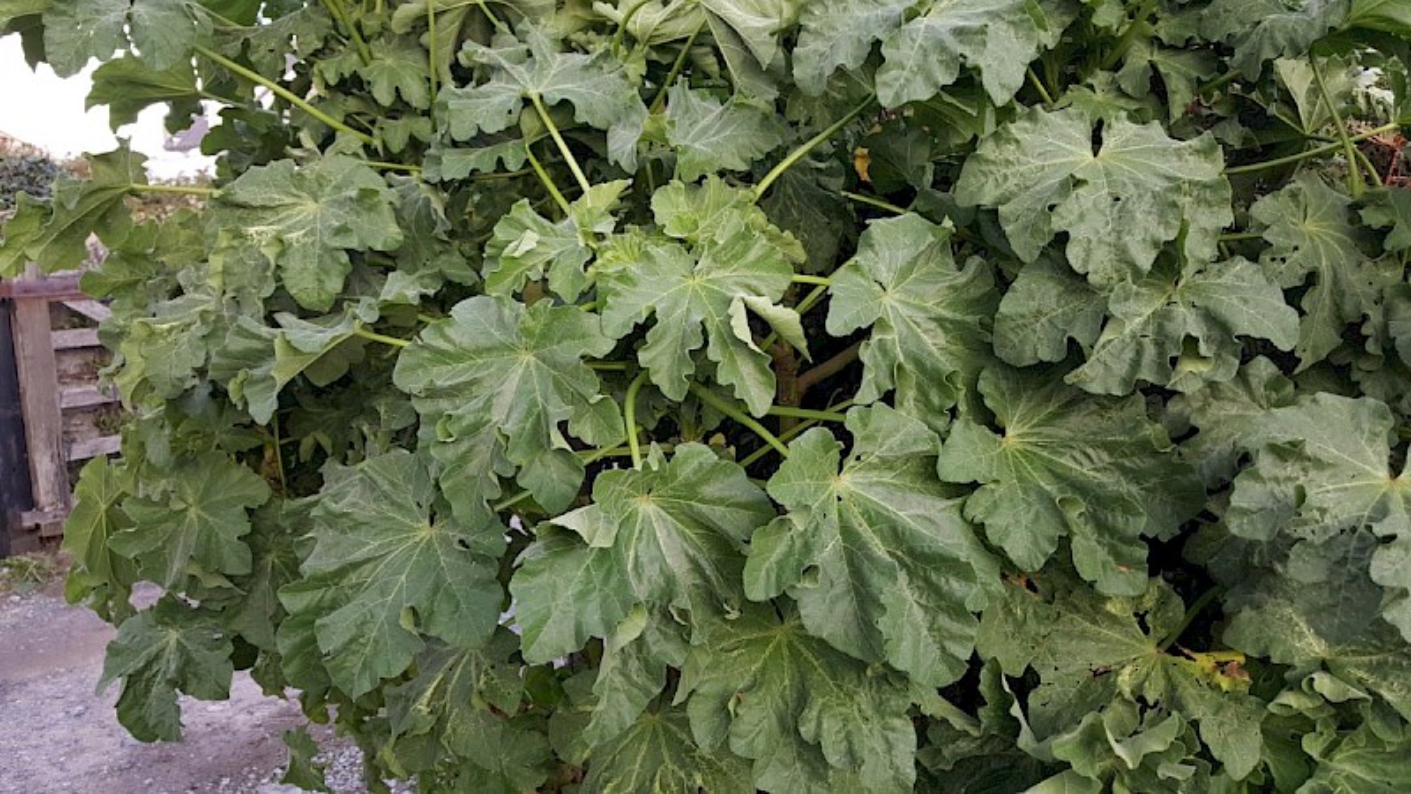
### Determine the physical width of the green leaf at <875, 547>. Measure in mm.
Somewhere near 190 millimeters.

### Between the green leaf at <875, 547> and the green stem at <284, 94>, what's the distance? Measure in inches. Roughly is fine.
That's roughly 25 inches.

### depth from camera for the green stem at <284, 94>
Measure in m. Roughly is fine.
Its depth is about 1.50 meters.

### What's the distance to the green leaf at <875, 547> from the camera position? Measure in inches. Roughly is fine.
The camera is 48 inches from the green leaf at <875, 547>.

